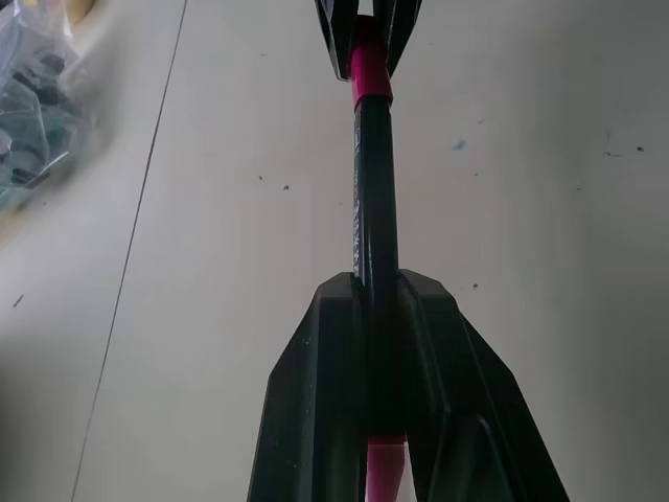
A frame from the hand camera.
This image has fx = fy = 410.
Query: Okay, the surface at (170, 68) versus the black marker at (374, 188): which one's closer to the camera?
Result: The black marker at (374, 188), it seems.
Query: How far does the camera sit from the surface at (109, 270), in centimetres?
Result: Estimated at 25.4 cm.
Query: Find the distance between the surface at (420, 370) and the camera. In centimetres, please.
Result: Somewhere near 6.6 cm.
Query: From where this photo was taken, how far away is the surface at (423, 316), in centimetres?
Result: Somewhere near 7.1 cm.
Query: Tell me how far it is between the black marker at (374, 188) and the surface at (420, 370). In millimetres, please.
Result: Straight line: 45 mm.
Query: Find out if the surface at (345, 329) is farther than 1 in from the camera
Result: yes
